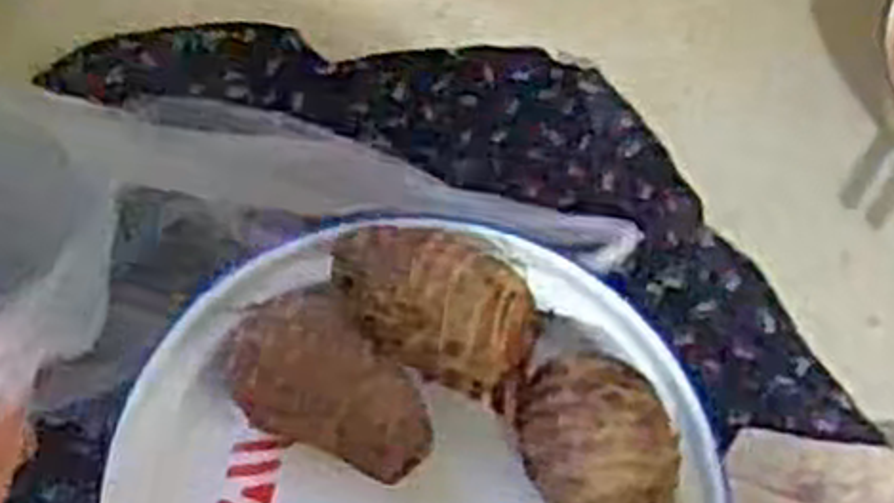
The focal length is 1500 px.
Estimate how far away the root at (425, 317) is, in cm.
40.7
